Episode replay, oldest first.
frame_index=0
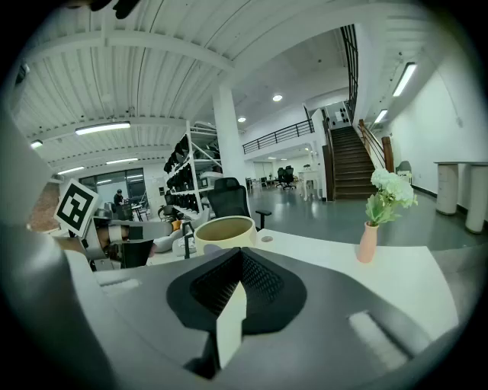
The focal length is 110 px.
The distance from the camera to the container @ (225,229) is 0.40 meters.
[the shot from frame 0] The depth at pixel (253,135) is 6.80 meters.
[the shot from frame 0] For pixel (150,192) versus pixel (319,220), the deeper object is pixel (150,192).
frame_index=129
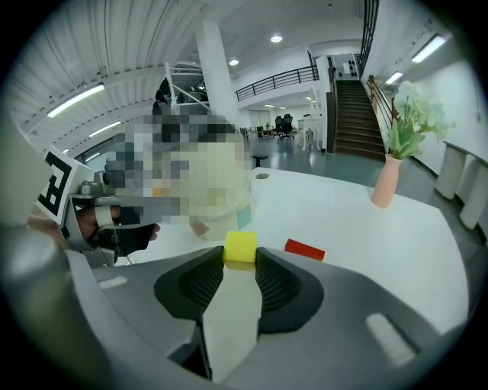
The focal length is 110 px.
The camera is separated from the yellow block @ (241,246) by 0.11 meters.
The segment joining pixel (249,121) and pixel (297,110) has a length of 2.37 meters.
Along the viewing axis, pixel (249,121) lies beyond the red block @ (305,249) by 5.19 meters.
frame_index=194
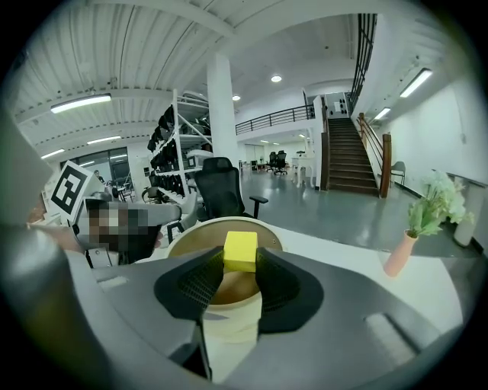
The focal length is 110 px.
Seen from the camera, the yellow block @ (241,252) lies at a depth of 0.11 meters.
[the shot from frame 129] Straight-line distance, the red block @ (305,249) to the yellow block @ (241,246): 0.10 meters.
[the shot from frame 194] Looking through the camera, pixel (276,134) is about 5.37 meters away.
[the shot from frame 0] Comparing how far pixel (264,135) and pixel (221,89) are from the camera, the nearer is pixel (221,89).
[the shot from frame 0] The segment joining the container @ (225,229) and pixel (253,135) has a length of 7.39 meters.
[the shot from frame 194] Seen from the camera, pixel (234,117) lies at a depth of 1.33 meters.
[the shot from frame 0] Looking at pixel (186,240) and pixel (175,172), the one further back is pixel (175,172).
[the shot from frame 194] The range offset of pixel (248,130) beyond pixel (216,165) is 5.10 meters.
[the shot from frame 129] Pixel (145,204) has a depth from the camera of 0.10 meters.
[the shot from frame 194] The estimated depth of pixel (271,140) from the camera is 5.84 meters.
